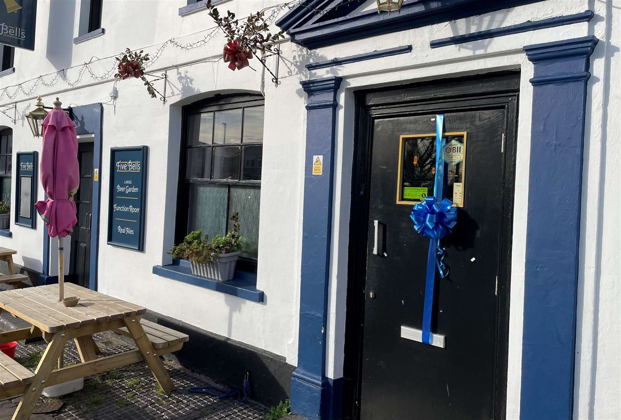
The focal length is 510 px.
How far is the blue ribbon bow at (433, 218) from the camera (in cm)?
341.2
